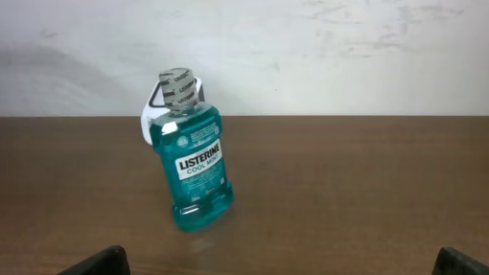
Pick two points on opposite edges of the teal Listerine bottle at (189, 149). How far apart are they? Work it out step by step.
Actual span ≈ 17.6 cm
Endpoints: (175, 68), (204, 226)
Span in the image = sqrt((204 - 175)^2 + (226 - 68)^2) = 161 px
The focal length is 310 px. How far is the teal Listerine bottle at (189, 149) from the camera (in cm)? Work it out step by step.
Depth = focal length * actual span / span in the image = 310 * 17.6 / 161 = 33.9 cm
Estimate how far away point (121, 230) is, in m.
0.36
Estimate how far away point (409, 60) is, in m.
0.56
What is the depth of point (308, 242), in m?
0.33
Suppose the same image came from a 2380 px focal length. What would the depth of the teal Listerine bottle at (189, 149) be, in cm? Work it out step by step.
Depth = focal length * actual span / span in the image = 2380 * 17.6 / 161 = 260.2 cm
